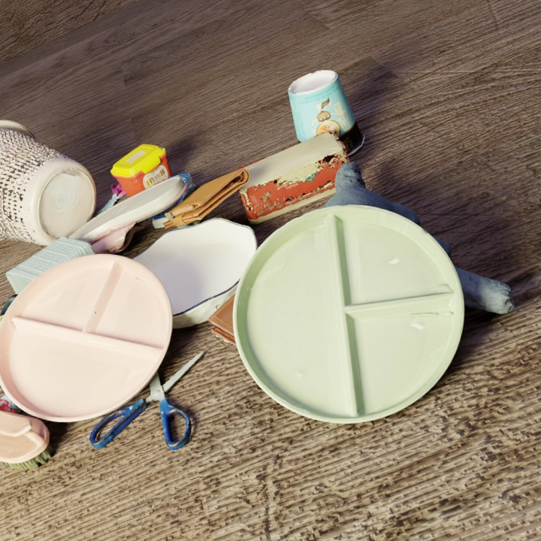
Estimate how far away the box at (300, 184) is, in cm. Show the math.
Opposite edges: (240, 198), (347, 156)
Actual size ≈ 17.1 cm
Size in pixels = √((347 - 240)² + (198 - 156)²) = 115 px
Focal length ≈ 690 px
Distance from the camera = focal length · actual size / size in pixels = 690 · 17.1 / 115 = 102.6 cm
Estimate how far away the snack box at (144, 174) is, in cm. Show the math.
Opposite edges: (112, 176), (165, 149)
Actual size ≈ 10.6 cm
Size in pixels = √((165 - 112)² + (176 - 149)²) = 59 px
Distance from the camera = focal length · actual size / size in pixels = 690 · 10.6 / 59 = 124.0 cm
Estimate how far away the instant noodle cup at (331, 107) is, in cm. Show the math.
Opposite edges: (313, 71), (350, 156)
Actual size ≈ 14.5 cm
Size in pixels = √((350 - 313)² + (156 - 71)²) = 93 px
Distance from the camera = focal length · actual size / size in pixels = 690 · 14.5 / 93 = 107.6 cm
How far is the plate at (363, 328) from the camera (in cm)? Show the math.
Opposite edges: (233, 315), (464, 315)
Actual size ≈ 23.5 cm
Size in pixels = 464 - 233 = 231 px
Distance from the camera = focal length · actual size / size in pixels = 690 · 23.5 / 231 = 70.2 cm
